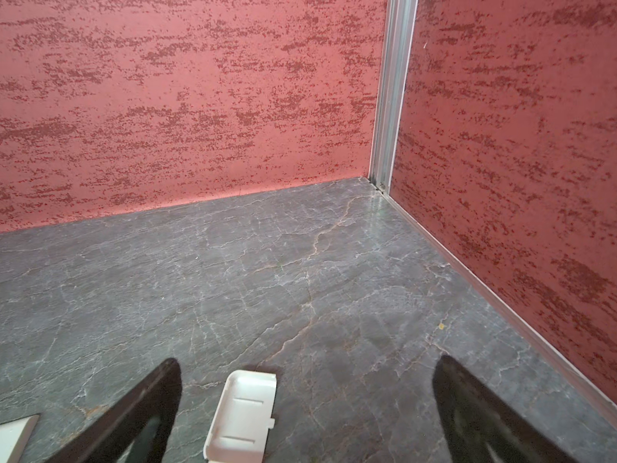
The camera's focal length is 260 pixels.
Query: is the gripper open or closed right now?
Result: The gripper is open.
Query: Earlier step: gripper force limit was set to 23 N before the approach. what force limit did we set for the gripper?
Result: The gripper force limit was set to 23 N.
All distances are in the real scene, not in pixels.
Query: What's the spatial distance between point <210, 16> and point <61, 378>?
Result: About 16.2 inches
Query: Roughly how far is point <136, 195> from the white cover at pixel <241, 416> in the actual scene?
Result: About 15.5 inches
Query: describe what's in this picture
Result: A white plastic cover-like part lies on a grey marbled surface between two dark gripper fingers, with another pale object partly visible at the left edge and reddish textured panels behind and to the right.
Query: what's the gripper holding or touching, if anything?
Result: The gripper isn't holding or touching anything visible.
